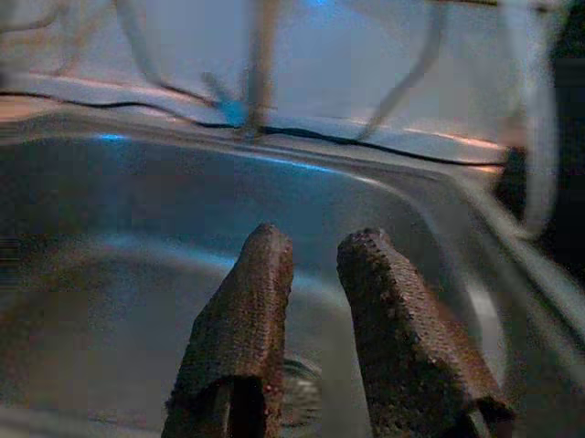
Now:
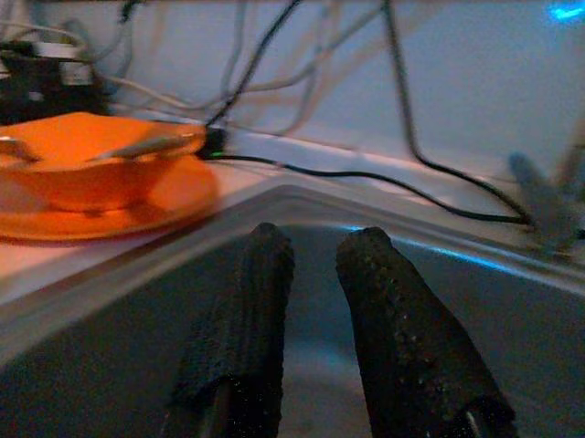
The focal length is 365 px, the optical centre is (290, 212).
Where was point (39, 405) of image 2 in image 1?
out of view
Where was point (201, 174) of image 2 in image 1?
out of view
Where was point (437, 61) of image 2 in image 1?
[167, 13]
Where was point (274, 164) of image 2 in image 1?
[56, 99]
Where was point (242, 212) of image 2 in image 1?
[20, 129]
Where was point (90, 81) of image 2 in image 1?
out of view
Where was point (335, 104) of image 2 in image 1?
[100, 46]
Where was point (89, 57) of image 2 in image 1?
out of view
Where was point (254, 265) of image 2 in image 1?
on the gripper
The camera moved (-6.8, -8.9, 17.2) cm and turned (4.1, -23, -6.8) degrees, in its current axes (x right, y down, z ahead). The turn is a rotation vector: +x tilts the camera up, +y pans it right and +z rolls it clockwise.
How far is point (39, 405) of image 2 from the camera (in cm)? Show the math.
In image 1: out of view, so can't triangulate
Depth by eye ≈ 19.0 cm
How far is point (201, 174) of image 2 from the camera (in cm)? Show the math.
In image 1: out of view, so can't triangulate
Depth by eye ≈ 38.2 cm
